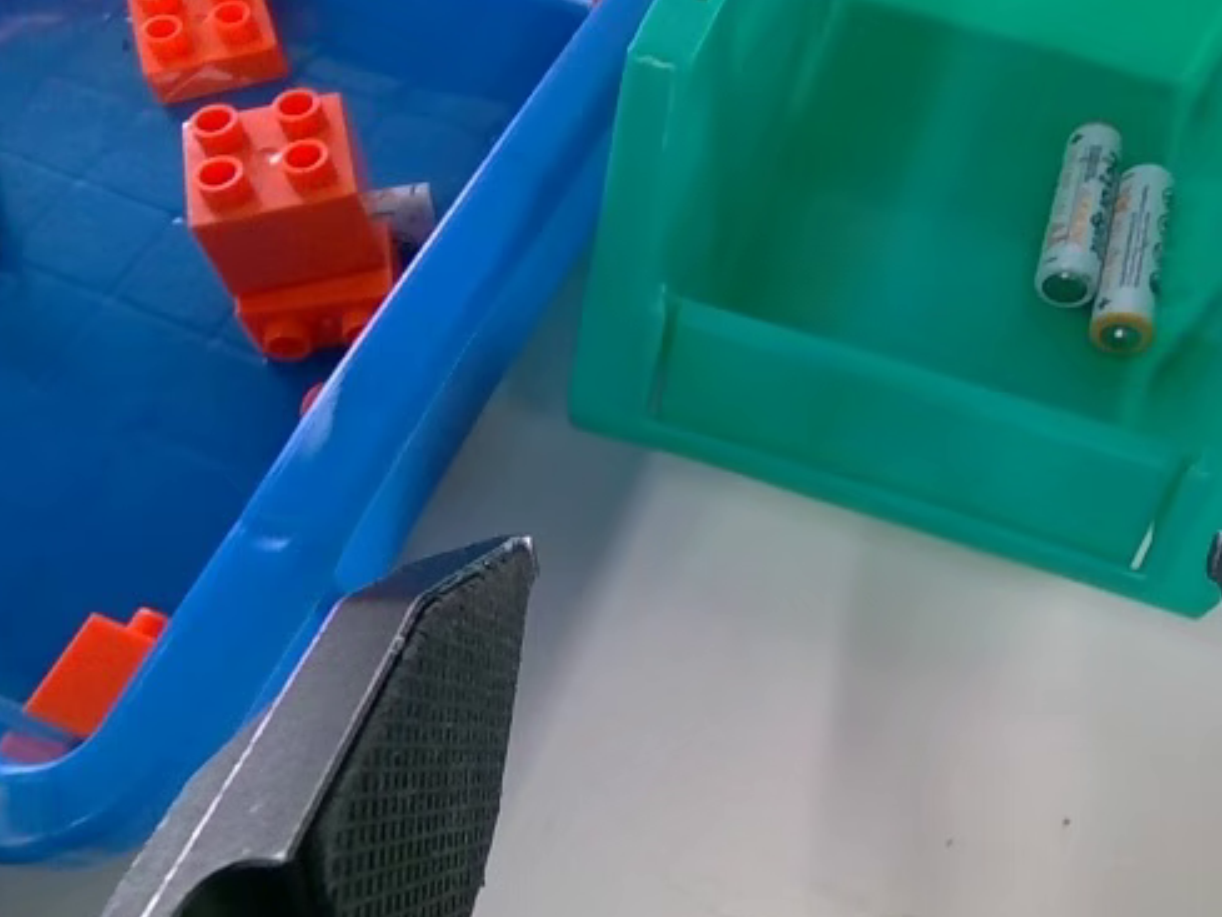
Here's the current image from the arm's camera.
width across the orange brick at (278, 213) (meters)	0.032
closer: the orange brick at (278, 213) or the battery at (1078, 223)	orange brick
